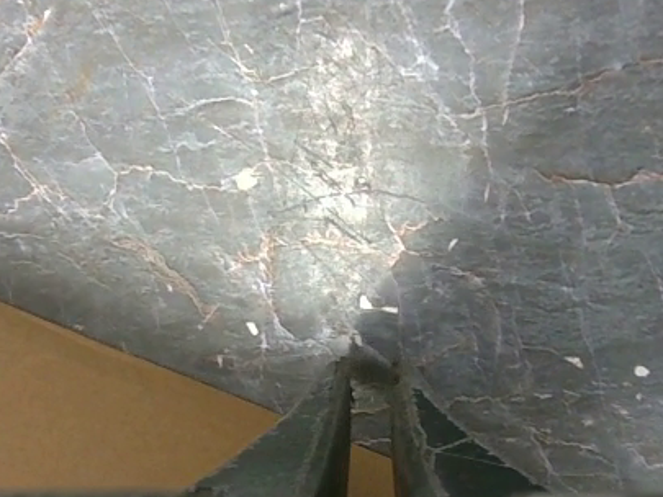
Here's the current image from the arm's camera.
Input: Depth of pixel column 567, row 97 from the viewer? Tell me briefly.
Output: Estimated at 11.2 centimetres.
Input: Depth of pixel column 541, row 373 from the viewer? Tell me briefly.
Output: Estimated at 13.6 centimetres.
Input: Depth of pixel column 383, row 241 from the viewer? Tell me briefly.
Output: Estimated at 13.6 centimetres.
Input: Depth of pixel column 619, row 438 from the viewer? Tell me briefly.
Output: Estimated at 13.5 centimetres.
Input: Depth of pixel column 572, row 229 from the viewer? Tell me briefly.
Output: Estimated at 12.1 centimetres.
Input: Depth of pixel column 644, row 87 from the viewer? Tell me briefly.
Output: Estimated at 10.7 centimetres.
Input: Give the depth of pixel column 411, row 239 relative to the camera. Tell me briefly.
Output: It's 13.4 centimetres away.
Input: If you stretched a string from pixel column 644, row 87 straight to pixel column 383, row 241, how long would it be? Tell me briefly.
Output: ~5.7 centimetres
